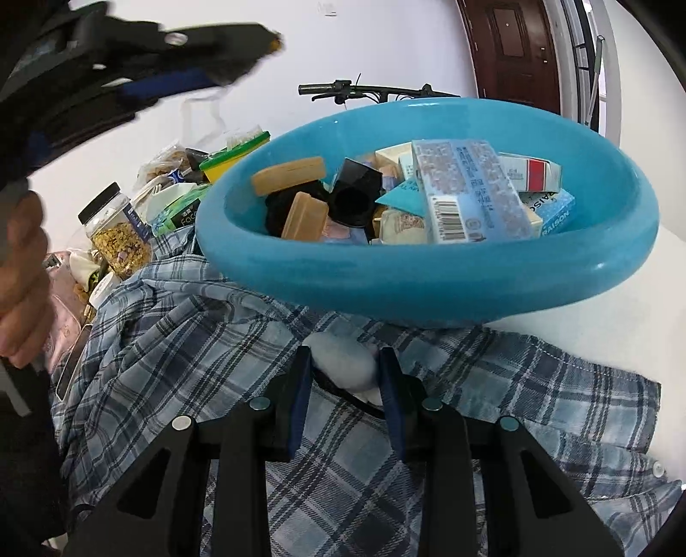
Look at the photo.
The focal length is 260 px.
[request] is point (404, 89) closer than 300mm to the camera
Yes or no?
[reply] no
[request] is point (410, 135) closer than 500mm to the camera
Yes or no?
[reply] yes
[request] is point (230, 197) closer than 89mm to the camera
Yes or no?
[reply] no
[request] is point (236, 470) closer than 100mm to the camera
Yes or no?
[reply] yes
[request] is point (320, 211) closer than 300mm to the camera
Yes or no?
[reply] yes
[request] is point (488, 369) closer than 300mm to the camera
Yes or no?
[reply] yes
